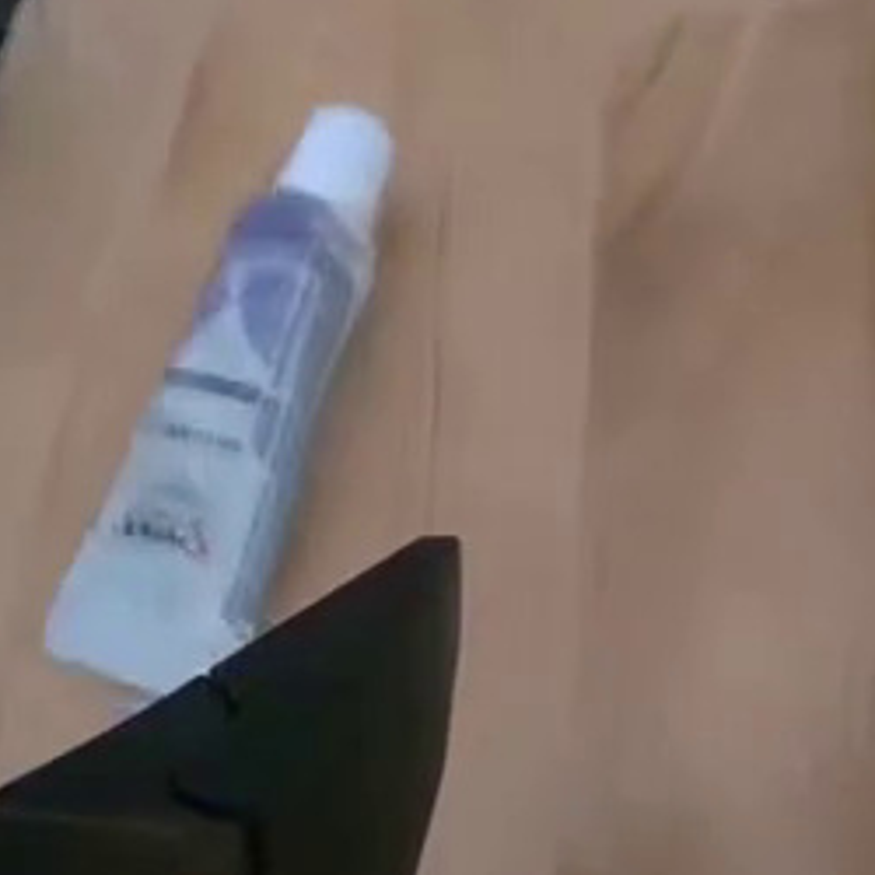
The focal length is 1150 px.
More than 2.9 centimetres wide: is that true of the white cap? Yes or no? No.
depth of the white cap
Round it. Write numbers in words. Nineteen centimetres.
